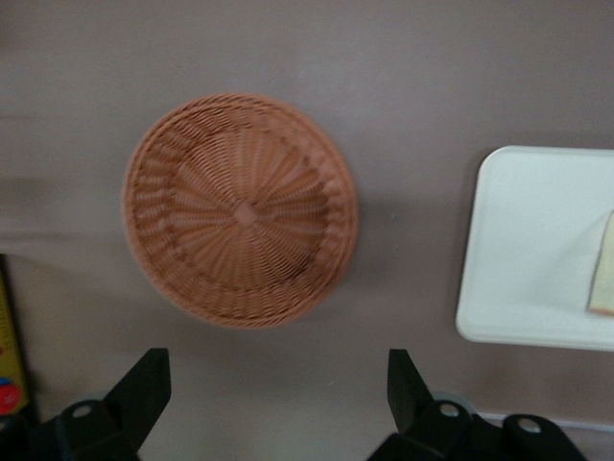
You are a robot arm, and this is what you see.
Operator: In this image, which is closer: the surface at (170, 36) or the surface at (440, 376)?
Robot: Pretty sure it's the surface at (170, 36).
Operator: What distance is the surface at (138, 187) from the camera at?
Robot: Approximately 46.5 centimeters.
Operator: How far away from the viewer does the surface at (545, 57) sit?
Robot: 43.6 centimeters, roughly.
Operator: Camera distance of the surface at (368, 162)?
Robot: Estimated at 48.1 centimeters.
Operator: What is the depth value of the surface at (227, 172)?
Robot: That's 48.7 centimeters.
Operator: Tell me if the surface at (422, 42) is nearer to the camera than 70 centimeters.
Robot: yes
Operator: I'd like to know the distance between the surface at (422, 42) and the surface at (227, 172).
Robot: I get 28.7 centimeters.
